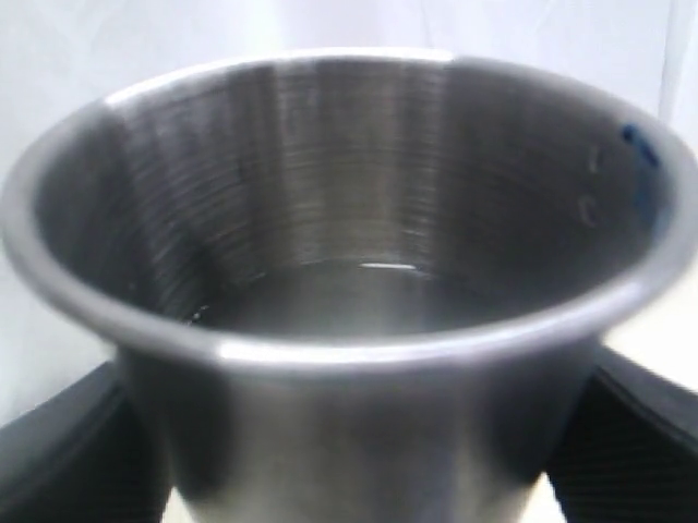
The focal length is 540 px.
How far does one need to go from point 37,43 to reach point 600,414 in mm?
339

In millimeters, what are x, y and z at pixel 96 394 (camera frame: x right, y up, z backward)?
(-38, -24, -82)

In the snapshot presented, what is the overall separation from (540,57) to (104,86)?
431mm

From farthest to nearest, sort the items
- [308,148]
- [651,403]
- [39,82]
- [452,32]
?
[452,32] → [39,82] → [308,148] → [651,403]

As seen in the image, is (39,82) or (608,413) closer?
(608,413)

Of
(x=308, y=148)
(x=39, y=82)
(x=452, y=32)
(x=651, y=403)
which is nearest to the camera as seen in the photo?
(x=651, y=403)

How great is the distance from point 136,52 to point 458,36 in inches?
11.32

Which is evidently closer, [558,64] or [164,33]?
[164,33]

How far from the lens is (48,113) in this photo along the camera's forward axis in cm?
32.1

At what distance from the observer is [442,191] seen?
0.144 metres

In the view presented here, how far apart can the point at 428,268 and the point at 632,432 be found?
0.079 m

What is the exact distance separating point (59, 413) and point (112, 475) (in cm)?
1.3

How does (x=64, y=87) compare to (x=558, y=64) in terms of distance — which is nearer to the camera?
(x=64, y=87)

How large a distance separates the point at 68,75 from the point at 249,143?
0.242 metres

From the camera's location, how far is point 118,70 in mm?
338

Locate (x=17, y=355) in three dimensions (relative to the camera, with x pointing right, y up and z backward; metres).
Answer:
(-0.215, -0.077, -0.354)

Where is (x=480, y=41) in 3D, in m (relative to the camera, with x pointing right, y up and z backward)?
(0.126, 0.185, -0.512)

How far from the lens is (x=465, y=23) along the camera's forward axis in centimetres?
49.3

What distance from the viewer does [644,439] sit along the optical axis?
3.02 inches

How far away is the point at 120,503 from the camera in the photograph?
8.5cm

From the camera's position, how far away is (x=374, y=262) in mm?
156

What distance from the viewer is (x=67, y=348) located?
37.1cm

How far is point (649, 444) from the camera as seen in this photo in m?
0.076
